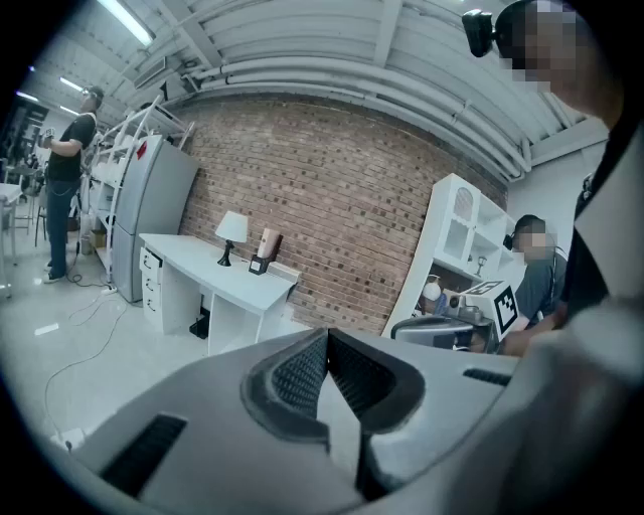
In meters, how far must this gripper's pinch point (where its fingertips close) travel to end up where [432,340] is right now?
0.15

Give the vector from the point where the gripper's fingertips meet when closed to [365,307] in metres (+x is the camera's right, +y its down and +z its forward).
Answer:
(0.339, 0.399, 1.110)

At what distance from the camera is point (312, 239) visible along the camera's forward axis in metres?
1.21

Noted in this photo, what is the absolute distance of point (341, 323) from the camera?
1242 mm

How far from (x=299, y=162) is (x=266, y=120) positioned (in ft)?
2.17

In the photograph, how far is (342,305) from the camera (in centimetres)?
123.1

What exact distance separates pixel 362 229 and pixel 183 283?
1.49 metres

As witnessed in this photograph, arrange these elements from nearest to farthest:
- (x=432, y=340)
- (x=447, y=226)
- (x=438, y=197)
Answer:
(x=432, y=340)
(x=447, y=226)
(x=438, y=197)

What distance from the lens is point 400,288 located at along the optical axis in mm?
1192

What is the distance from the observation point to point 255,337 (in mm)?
1200

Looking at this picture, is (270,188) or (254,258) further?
(270,188)

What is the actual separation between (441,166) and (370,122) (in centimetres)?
77.8

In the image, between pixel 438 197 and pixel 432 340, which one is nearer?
pixel 432 340

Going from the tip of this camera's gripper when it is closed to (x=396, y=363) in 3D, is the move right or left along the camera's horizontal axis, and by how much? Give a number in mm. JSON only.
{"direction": "right", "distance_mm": 24}

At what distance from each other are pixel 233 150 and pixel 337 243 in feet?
4.54

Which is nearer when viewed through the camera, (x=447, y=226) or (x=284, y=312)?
(x=447, y=226)

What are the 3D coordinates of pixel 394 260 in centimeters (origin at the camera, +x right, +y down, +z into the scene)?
(57.7, 5.1, 118.2)

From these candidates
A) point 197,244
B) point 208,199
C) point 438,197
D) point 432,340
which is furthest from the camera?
point 208,199

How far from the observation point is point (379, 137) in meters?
1.12

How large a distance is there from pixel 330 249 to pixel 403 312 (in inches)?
28.89

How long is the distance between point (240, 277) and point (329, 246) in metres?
0.68

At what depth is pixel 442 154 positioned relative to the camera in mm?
1094

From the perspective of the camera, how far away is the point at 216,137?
1.21 metres

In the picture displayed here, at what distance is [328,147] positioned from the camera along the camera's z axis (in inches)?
45.62

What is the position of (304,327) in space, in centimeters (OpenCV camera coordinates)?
(-18.0, 65.7, 126.9)

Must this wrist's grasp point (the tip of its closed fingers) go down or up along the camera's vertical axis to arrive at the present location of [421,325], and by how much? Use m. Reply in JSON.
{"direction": "down", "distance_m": 0.046}

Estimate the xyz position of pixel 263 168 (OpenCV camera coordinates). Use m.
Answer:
(-0.549, -0.765, 1.203)
